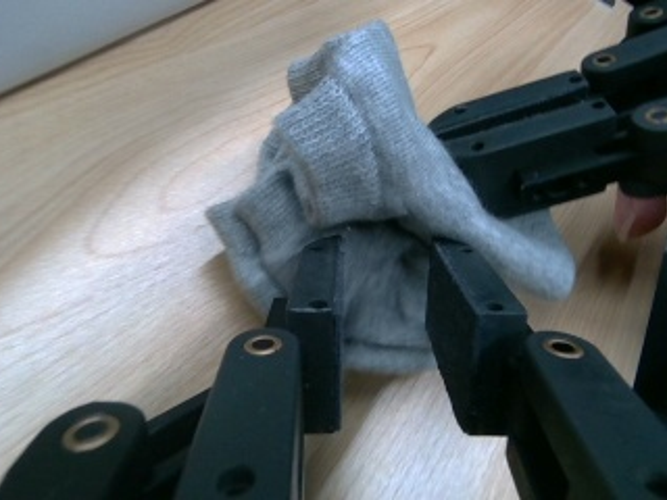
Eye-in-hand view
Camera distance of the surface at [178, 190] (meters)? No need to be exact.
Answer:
0.13 m
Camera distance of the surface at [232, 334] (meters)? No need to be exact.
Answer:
0.11 m
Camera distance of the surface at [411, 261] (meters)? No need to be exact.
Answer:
0.10 m
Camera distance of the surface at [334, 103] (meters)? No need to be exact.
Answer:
0.08 m
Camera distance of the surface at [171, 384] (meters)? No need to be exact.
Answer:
0.10 m
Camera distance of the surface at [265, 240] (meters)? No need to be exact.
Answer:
0.09 m
